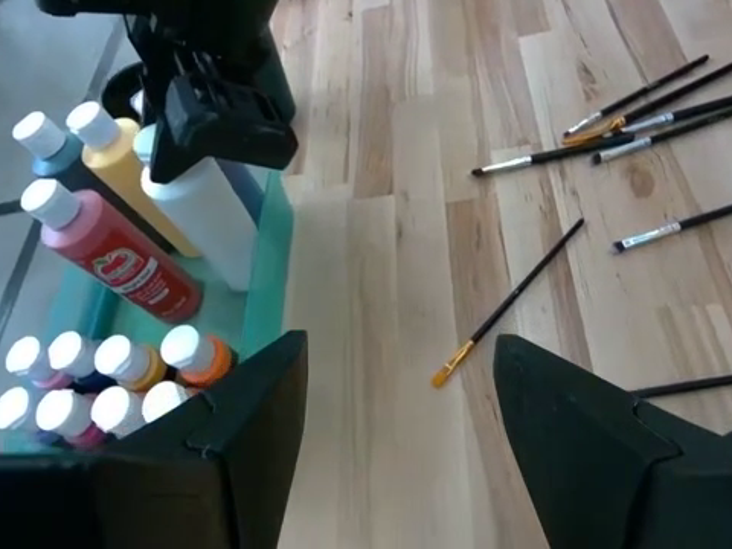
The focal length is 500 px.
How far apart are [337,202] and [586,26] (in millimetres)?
299

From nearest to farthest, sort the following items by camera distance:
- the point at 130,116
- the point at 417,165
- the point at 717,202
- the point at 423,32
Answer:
the point at 717,202, the point at 417,165, the point at 423,32, the point at 130,116

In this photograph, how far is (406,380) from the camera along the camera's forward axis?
1.179 feet

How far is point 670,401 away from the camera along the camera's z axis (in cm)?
30.7

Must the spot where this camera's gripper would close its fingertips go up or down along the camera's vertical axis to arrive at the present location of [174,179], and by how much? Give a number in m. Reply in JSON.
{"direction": "up", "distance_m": 0.078}

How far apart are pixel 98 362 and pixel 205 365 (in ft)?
0.232

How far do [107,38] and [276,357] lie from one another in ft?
9.917

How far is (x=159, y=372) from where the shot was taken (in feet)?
1.096

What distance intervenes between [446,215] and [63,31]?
10.340ft

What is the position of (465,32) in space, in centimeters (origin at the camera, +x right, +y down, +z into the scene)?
(10.6, -25.6, 52.5)

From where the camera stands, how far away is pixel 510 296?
1.202 feet

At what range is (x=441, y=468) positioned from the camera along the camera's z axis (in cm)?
32.4

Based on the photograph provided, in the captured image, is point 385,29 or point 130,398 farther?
point 385,29

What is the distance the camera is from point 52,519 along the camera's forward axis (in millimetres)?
35

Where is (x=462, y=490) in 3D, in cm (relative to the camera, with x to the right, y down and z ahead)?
(6.2, 13.8, 31.5)

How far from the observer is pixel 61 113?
2291 millimetres

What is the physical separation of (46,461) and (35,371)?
35.9cm

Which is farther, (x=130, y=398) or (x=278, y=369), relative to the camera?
(x=130, y=398)

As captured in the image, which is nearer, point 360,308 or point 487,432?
point 487,432

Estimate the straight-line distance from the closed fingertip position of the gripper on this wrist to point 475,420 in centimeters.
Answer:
24.7

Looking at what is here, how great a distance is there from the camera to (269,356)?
9.1cm

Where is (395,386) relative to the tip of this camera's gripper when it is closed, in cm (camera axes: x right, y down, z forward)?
(1.3, 6.2, 25.0)

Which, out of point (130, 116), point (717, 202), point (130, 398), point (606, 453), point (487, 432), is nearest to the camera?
point (606, 453)

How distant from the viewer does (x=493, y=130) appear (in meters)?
0.450

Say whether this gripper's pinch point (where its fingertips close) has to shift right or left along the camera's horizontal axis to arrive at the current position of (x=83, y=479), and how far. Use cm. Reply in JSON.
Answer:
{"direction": "left", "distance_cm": 2.9}

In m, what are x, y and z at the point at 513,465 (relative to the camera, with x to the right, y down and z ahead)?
(0.094, 0.122, 0.314)

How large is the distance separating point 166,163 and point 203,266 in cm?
19.3
